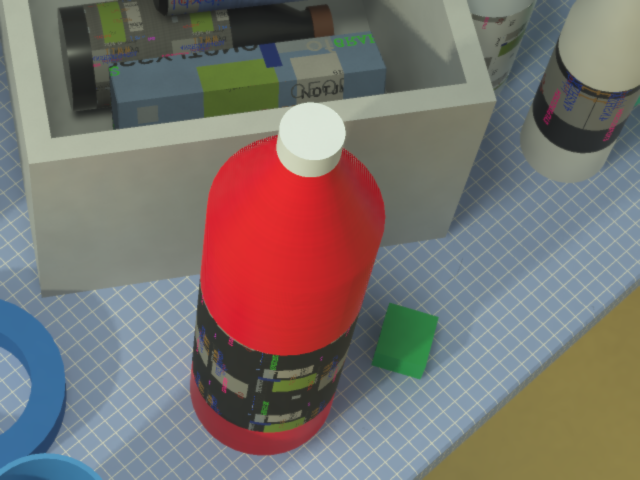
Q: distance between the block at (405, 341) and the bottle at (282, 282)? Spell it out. twenty-four centimetres
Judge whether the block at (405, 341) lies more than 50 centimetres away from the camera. yes
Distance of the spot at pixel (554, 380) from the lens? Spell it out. one hundred ninety-six centimetres
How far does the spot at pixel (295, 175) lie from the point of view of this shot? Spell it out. seventy-nine centimetres
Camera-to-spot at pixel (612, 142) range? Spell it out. one hundred eleven centimetres
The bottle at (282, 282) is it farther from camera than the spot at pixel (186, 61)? no
